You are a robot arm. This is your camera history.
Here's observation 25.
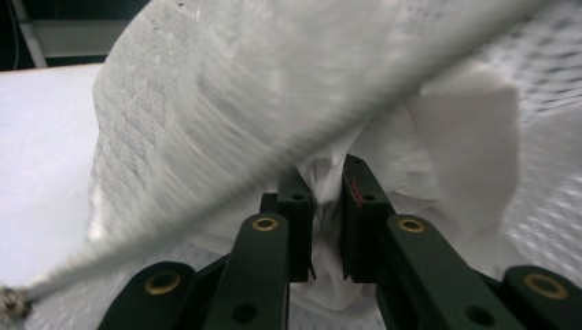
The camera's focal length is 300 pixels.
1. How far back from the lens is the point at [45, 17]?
approx. 46.7 in
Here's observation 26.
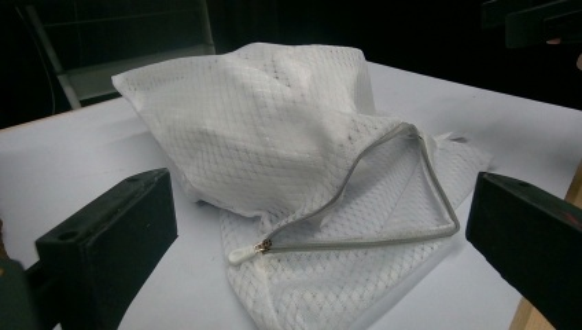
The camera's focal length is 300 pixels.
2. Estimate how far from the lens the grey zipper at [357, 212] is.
approx. 9.3 in
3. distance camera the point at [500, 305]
approx. 7.1 in
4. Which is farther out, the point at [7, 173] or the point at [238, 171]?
the point at [7, 173]
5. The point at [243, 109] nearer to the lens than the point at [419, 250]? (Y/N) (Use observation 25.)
N
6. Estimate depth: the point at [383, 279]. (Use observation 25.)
approx. 2.9 in
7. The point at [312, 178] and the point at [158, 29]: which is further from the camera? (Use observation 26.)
the point at [158, 29]
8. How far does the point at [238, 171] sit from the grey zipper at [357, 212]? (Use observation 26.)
approx. 3.9 in
